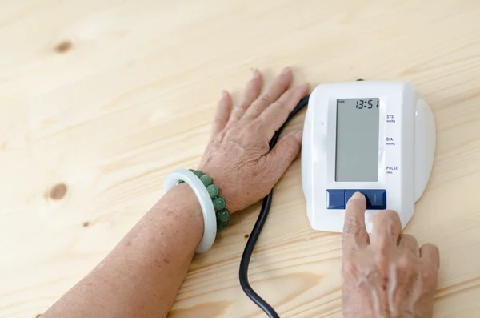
the white blood pressure monitor at (366, 150) physical width: 133 mm
point-to-point distance the white blood pressure monitor at (366, 150)–the digital time display at (357, 140): 13 mm
the digital time display at (357, 140) length: 79 mm
the digital time display at (357, 140) breadth: 40 mm
viewer distance to the white blood pressure monitor at (366, 150): 770 mm
